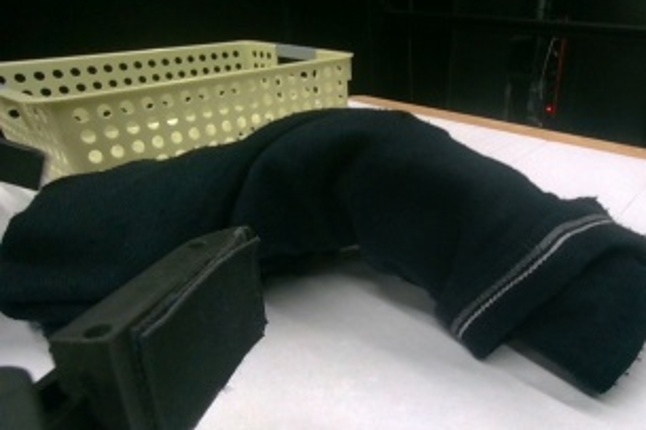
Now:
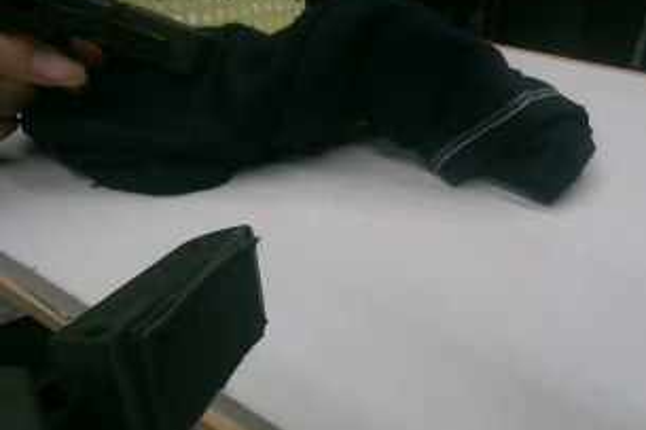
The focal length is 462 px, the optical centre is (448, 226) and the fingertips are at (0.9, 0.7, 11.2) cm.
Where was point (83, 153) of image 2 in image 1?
[28, 310]
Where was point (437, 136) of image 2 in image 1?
[450, 300]
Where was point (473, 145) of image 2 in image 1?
[496, 307]
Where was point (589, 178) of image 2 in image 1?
out of view
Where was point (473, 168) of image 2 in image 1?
[502, 335]
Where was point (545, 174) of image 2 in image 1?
[594, 355]
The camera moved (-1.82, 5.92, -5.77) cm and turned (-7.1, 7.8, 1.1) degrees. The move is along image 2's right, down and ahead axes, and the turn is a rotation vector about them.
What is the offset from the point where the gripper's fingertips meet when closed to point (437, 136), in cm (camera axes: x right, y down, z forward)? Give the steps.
Match in image 1: (450, 300)
Lens distortion: small
Corrected for the turn = (450, 300) rotated by (7.1, -7.8, -1.1) degrees = (388, 243)
Disparity in y = 243 - 136 = 107 px
Pixels from centre = 243 - 226 = 17 px
Depth = (focal length × move down - pixels from centre × move ahead) / disparity = (462 × 5.92 - 17 × (-5.77)) / 107 = (2735.04 - (-98.09)) / 107 = 2833.13 / 107 = 26.5 cm
Right of the camera = (x - centre x) × depth / focal length = (437 - 448) × 26.5 / 462 = -0.6 cm
Down from the camera = (y - centre y) × depth / focal length = (136 - 226) × 26.5 / 462 = -5.2 cm
From the fingertips = (right, down, depth) - fingertips = (-0.6, -5.2, 26.5) - (0.9, 0.7, 11.2) = (-1.5, -5.9, 15.3) cm
Between the fingers? no
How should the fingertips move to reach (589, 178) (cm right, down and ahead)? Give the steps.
Match in image 1: out of view, so can't triangulate
Depth by eye ≈ 29.6 cm
Right of the camera = (x - centre x) × depth / focal length = (589 - 448) × 29.6 / 462 = 9.0 cm
Down from the camera = (y - centre y) × depth / focal length = (178 - 226) × 29.6 / 462 = -3.1 cm
From the fingertips = (right, down, depth) - fingertips = (9.0, -3.1, 29.6) - (0.9, 0.7, 11.2) = (8.1, -3.8, 18.4) cm
Between the fingers? no
